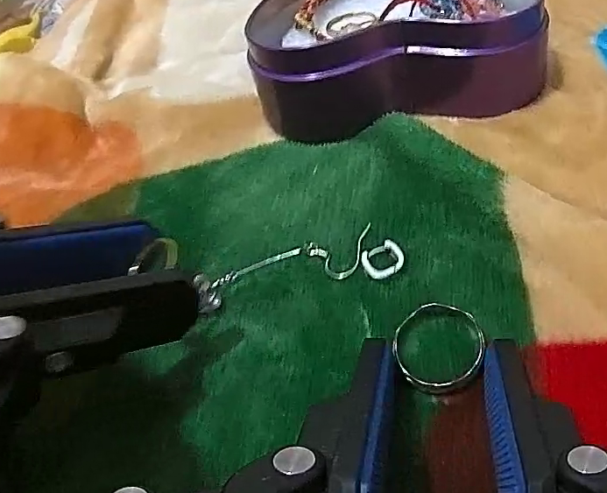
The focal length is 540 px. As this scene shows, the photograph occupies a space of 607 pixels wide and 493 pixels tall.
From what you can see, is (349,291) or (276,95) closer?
(349,291)

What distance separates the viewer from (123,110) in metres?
0.215

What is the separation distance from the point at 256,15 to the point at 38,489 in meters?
0.164

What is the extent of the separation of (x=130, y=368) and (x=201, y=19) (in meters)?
0.188

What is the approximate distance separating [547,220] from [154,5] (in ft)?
0.825

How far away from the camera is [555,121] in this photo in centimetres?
15.0

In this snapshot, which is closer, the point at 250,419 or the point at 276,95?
the point at 250,419

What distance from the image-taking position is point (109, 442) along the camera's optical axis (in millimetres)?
130

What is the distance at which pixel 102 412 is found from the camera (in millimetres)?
136

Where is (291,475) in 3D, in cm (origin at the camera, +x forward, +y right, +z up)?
(7.8, -0.3, -3.4)

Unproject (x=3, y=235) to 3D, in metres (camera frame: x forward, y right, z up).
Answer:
(0.125, -0.079, 0.002)

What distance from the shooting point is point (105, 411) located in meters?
0.136

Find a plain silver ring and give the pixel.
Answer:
[435, 360]

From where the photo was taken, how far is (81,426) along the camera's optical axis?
134 millimetres

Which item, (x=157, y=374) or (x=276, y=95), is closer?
(x=157, y=374)

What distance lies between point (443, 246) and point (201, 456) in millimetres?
79

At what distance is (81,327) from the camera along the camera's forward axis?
0.107 meters

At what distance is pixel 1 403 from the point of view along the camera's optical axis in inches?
3.17
